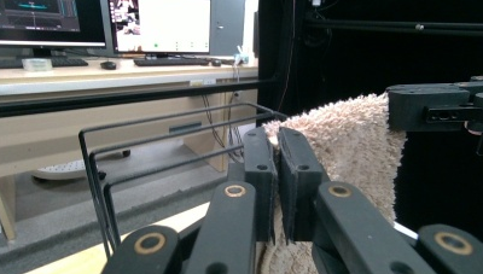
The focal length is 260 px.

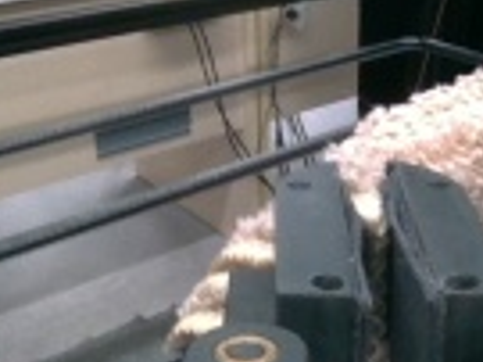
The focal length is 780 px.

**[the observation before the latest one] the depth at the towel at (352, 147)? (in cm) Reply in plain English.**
I'd say 16cm.

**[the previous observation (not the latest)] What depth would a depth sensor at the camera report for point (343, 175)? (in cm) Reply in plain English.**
That's 17cm.

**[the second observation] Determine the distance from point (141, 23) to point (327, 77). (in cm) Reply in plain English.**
It comes to 73cm.

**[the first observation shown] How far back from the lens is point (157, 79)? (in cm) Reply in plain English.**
It's 134cm away.

